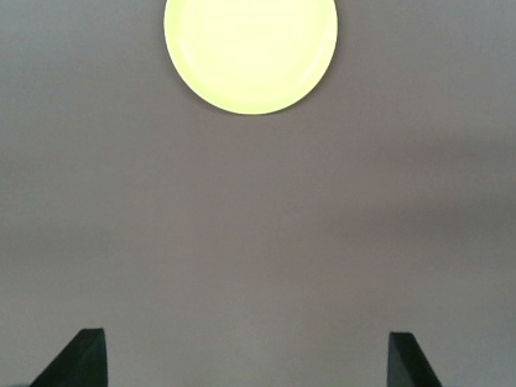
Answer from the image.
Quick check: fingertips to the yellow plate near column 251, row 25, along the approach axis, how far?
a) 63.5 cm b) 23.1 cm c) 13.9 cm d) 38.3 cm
d) 38.3 cm
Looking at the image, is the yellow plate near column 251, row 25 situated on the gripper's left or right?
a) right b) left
b) left
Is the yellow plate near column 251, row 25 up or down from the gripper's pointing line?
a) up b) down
a) up
